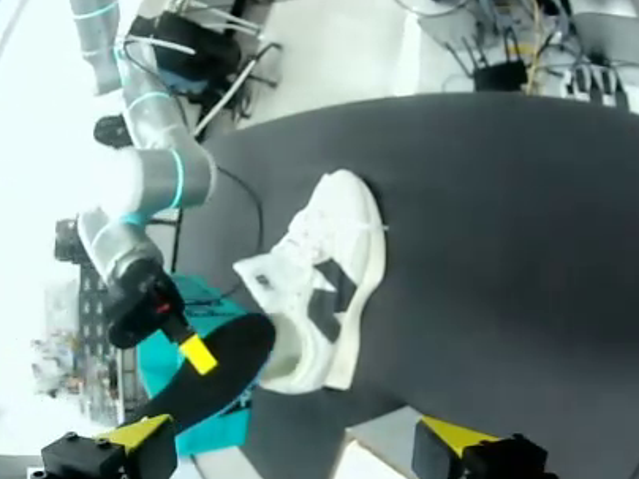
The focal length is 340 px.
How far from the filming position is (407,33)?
1.307 metres

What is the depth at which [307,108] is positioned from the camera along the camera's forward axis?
1859 mm

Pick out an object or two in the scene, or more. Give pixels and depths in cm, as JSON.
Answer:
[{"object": "sneaker", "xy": [318, 280], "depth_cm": 37.7}]

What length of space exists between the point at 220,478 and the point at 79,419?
6.007 ft

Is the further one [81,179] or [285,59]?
[81,179]

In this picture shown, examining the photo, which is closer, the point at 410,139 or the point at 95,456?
the point at 95,456

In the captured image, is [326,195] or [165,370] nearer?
[326,195]

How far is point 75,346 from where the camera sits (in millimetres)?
2581

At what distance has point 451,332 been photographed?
319mm

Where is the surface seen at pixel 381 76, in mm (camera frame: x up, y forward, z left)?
(782, 1440, -301)

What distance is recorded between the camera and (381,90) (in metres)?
1.431

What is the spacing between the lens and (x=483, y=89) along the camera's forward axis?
94.4cm

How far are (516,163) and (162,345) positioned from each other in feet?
3.073

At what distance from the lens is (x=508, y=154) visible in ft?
0.966

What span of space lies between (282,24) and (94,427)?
433.0cm

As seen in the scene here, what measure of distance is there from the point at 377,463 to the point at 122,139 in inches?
121.07

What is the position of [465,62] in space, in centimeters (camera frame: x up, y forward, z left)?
(65.2, 99.6, -52.2)

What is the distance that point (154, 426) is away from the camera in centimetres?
8.1
